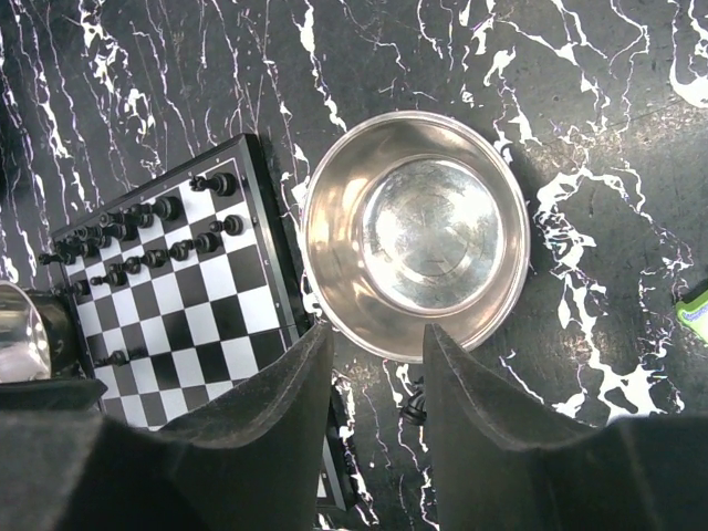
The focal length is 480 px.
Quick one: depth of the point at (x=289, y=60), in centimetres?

Roughly 33.7 centimetres.

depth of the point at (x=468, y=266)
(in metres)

Roughly 0.284 metres.

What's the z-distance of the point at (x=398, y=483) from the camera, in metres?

Roughly 0.334 metres.

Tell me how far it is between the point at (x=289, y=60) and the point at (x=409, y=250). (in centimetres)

Roughly 15.9 centimetres.

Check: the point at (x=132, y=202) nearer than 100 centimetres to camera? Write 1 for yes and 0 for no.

1

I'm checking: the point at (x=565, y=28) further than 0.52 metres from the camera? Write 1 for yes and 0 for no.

0

